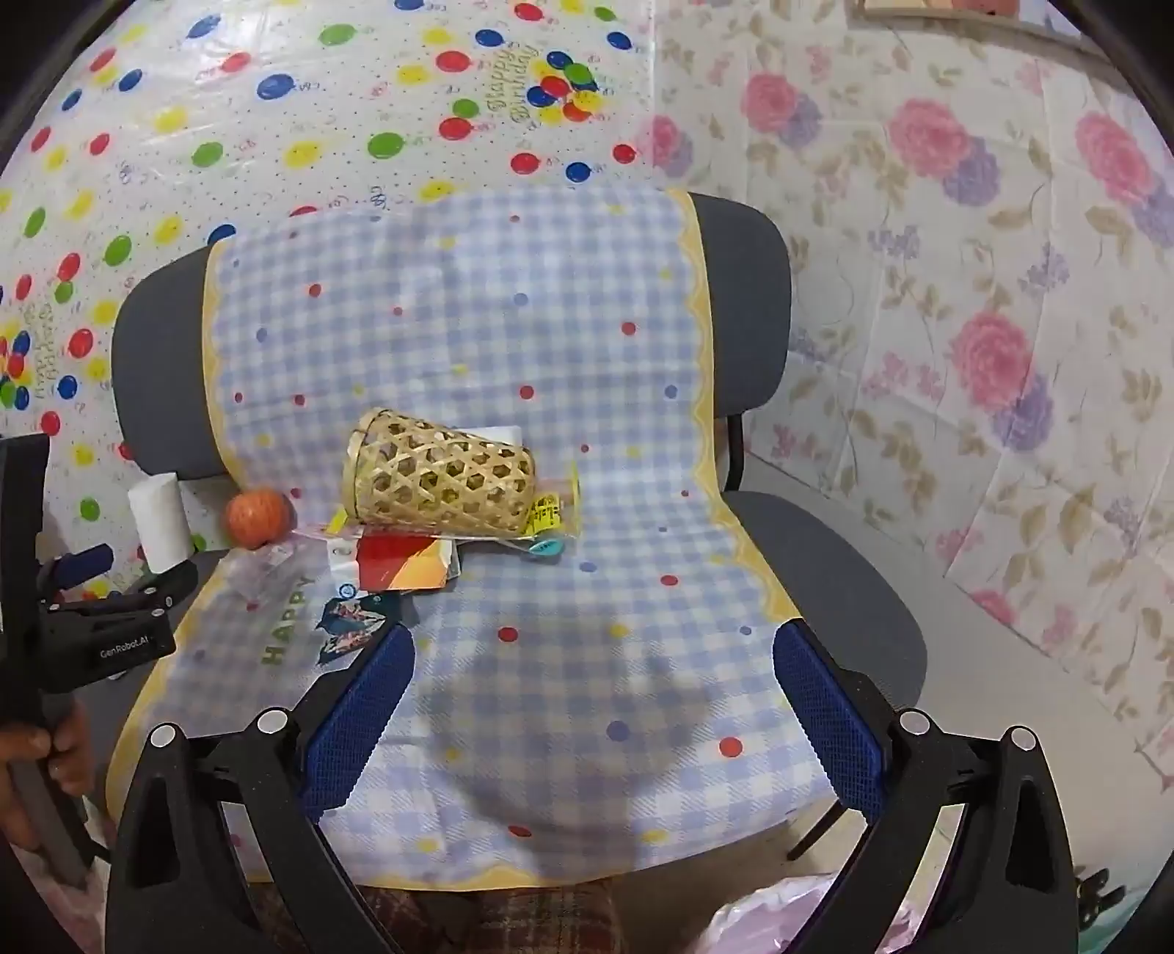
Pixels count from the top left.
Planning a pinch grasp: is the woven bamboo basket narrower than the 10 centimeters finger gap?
yes
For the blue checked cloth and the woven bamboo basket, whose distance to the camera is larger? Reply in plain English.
Of the blue checked cloth and the woven bamboo basket, the one sitting further away is the woven bamboo basket.
